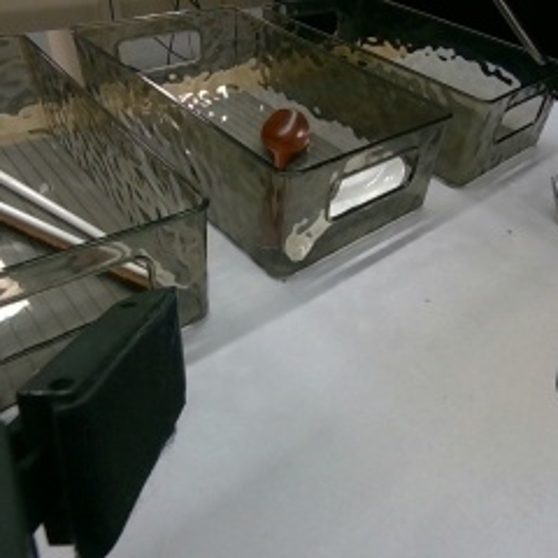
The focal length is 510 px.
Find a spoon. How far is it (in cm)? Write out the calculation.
Position in the image: (287, 133)
Edge pixels: (265, 146), (307, 125)
Apparent span = √((307 − 265)² + (146 − 125)²) = 47 px
Real span ≈ 3.8 cm
Depth = focal length × real span / apparent span = 510 × 3.8 / 47 = 41.2 cm
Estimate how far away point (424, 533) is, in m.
0.212
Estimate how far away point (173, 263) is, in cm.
24.2
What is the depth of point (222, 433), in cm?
23.4
